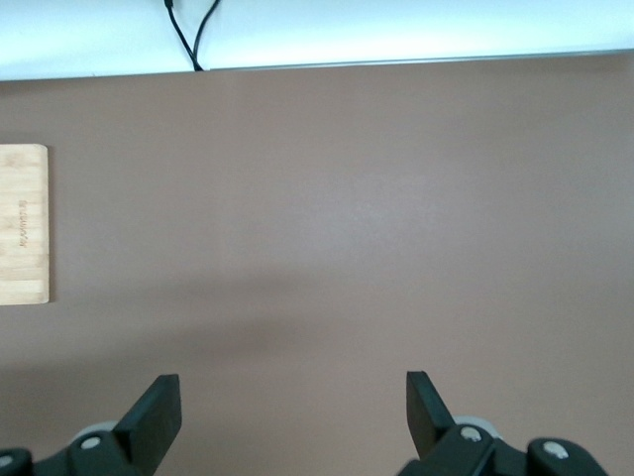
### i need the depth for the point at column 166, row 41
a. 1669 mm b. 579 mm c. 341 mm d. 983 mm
b

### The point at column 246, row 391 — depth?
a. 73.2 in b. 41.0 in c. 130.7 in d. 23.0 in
d

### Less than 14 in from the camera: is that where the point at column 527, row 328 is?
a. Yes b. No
b

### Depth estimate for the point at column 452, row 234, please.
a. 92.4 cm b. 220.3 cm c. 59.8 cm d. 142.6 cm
c

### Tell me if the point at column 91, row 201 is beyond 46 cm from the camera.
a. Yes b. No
a

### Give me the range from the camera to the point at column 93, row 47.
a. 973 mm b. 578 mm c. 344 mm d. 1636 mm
b

